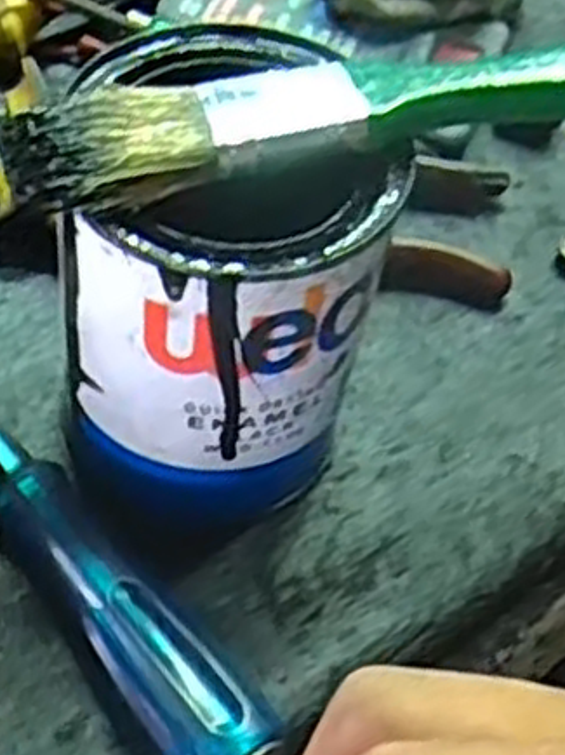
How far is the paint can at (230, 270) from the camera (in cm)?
31.1
